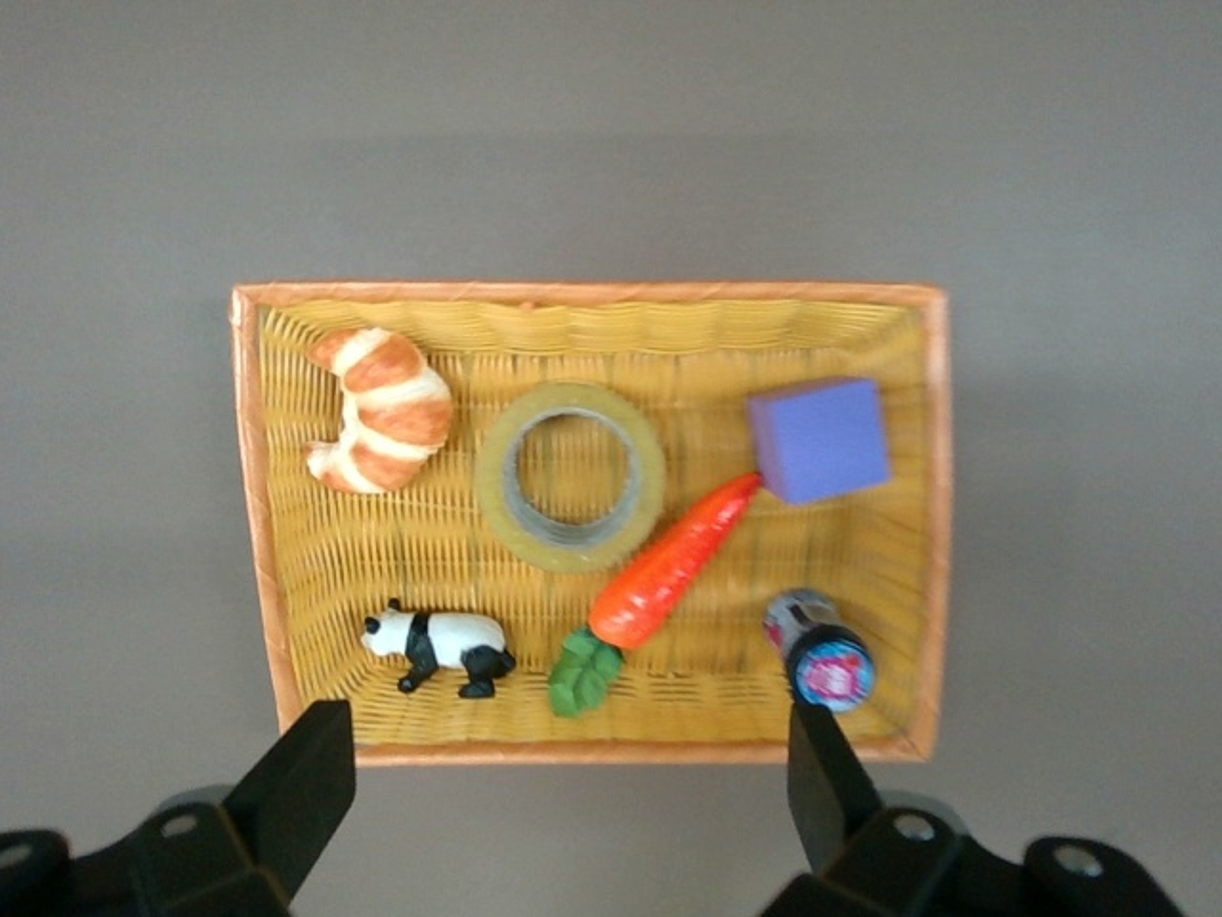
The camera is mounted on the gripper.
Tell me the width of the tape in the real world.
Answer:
11.0 centimeters
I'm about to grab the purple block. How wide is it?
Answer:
7.5 centimeters
